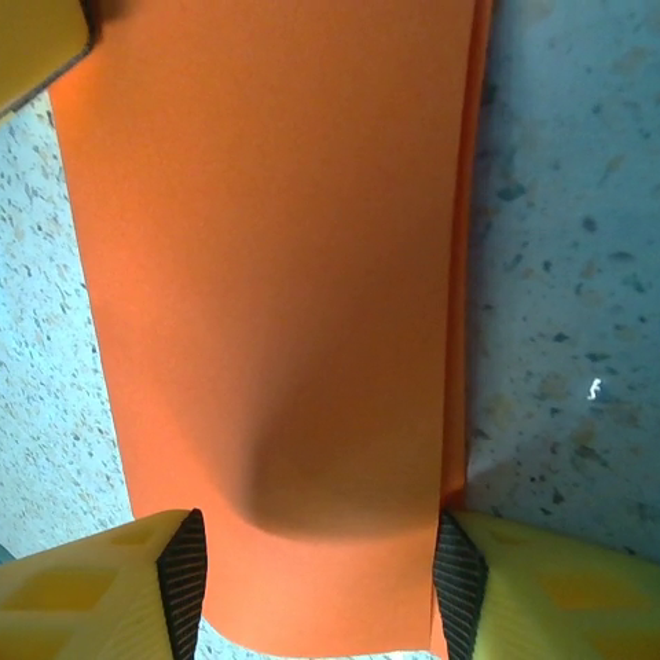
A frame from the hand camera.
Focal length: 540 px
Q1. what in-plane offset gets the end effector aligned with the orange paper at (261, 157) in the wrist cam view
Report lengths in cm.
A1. 0.9 centimeters left and 6.0 centimeters up, then it's aligned.

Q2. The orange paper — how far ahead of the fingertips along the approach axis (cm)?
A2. Around 1.9 centimeters forward.

